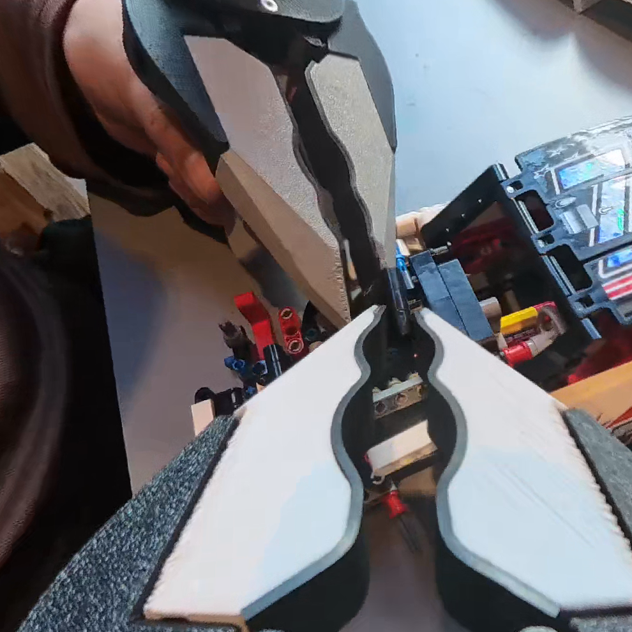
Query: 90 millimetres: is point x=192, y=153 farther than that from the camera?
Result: yes
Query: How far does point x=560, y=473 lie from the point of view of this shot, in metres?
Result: 0.075 metres
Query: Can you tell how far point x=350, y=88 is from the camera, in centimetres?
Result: 19.7 centimetres
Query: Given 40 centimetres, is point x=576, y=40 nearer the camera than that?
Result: yes
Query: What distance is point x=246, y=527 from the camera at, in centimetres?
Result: 7.4 centimetres
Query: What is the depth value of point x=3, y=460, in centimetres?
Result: 25.0 centimetres
